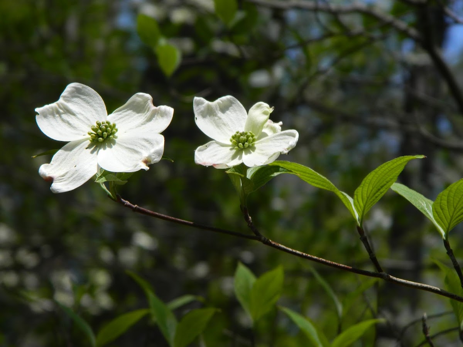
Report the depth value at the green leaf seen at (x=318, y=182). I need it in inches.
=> about 14.1in
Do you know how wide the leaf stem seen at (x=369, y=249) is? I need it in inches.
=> about 0.1in
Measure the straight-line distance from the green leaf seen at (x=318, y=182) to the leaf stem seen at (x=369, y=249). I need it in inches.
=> about 1.8in
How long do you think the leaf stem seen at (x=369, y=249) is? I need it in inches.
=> about 1.1in
